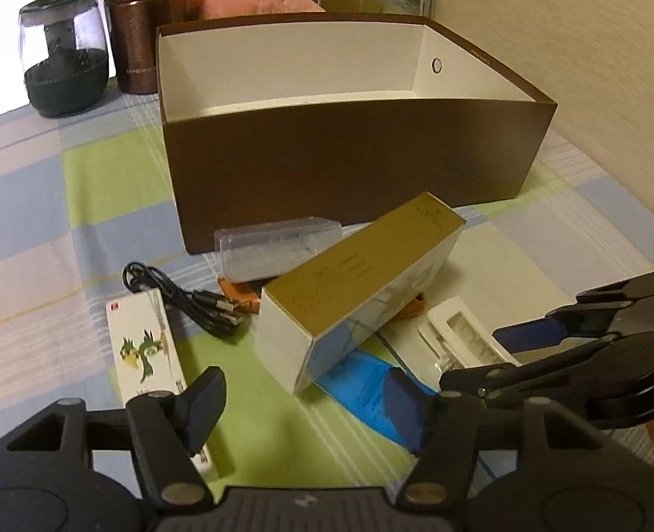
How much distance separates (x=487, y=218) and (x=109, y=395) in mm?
356

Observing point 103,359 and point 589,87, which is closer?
point 103,359

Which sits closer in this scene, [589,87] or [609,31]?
[609,31]

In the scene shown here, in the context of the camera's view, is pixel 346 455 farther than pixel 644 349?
Yes

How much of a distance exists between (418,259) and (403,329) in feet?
0.252

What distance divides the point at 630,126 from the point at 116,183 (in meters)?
0.641

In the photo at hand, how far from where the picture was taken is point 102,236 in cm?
31.4

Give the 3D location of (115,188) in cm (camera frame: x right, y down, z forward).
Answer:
(-20.2, -7.6, 35.7)

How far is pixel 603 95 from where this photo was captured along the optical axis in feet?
1.484

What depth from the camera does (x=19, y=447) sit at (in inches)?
2.46

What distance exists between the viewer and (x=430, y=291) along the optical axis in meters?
0.314

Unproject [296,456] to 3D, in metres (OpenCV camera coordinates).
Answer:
(-0.017, 0.110, 0.221)

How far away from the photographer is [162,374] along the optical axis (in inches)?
8.52

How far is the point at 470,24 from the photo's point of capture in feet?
1.943

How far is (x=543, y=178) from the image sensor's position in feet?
1.475

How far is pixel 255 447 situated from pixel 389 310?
11.5cm

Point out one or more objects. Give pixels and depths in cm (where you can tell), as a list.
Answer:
- copper-coloured flask (142,22): 42.1 cm
- dark glass jar (61,61)
- counter (11,267): 27.8 cm
- large brown box (355,166): 30.3 cm
- coiled black cable (184,300)
- clear plastic case (274,247)

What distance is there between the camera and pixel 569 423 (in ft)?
0.252
